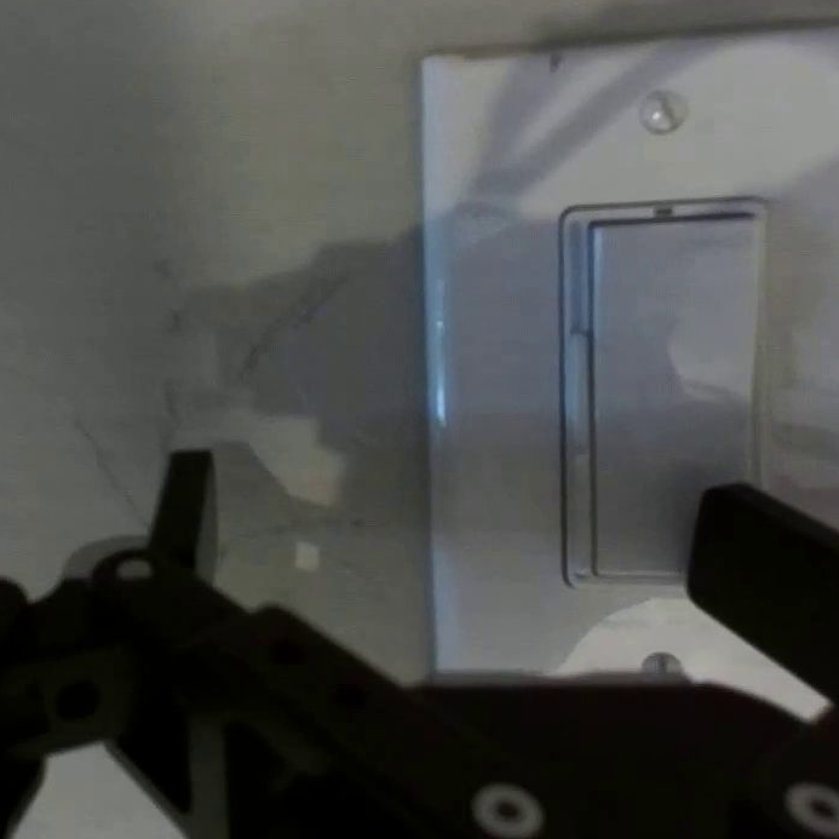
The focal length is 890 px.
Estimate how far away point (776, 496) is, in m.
0.148
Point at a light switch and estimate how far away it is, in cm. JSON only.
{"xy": [661, 262], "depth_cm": 14.9}
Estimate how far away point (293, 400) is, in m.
0.168
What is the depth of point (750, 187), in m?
0.147
